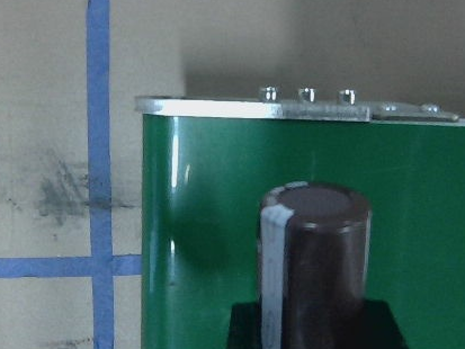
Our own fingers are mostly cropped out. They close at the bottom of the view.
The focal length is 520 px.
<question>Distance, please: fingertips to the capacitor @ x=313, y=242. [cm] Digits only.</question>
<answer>4.6</answer>
